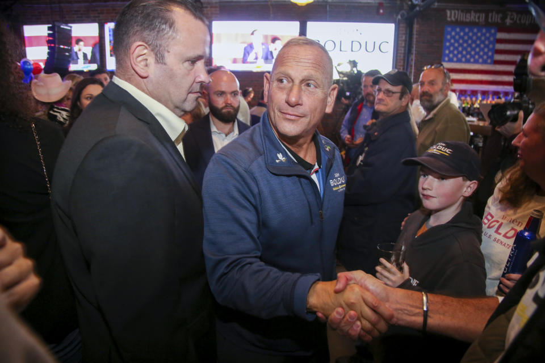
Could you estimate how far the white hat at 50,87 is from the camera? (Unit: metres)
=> 2.567 m
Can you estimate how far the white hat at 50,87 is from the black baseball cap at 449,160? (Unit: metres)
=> 2.472 m
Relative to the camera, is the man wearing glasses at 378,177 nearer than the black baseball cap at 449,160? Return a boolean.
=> false
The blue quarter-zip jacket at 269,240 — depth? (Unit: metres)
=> 1.080 m
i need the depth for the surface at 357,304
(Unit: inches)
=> 40.3 in
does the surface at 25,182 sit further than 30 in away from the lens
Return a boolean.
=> true
